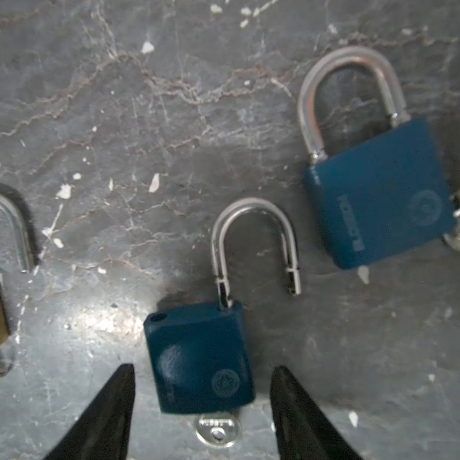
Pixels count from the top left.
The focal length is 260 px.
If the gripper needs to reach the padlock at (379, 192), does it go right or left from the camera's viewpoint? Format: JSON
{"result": "right"}

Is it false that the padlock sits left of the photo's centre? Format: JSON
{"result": "yes"}

